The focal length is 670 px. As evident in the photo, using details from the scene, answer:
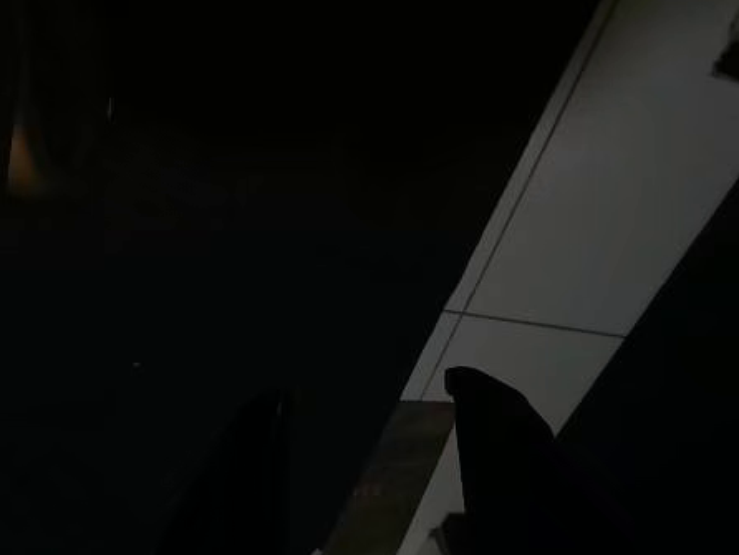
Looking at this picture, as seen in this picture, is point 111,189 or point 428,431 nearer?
point 111,189

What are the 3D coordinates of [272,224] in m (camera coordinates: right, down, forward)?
(-0.087, -0.048, 0.600)

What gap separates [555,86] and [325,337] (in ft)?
1.05

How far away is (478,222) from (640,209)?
0.18 meters

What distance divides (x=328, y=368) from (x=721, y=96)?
0.46 metres

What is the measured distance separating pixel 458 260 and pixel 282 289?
178 mm

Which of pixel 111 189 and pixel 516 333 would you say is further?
pixel 516 333

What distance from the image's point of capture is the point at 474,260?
683 mm

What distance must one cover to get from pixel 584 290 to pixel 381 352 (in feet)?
0.75

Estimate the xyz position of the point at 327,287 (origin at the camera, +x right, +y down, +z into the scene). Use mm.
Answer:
(-41, 9, 653)

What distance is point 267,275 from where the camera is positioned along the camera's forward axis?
0.63m

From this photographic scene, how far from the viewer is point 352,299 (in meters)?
0.67

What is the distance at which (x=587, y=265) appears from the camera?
0.73 m

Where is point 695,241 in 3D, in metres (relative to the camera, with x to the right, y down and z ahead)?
(0.347, -0.039, 0.745)

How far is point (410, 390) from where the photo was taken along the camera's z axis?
2.505 ft

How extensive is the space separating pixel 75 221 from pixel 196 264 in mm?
110

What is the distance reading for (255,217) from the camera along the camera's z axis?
0.59 m

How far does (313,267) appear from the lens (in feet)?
2.09

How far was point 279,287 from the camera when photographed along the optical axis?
2.089 feet

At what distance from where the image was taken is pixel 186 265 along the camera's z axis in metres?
0.60
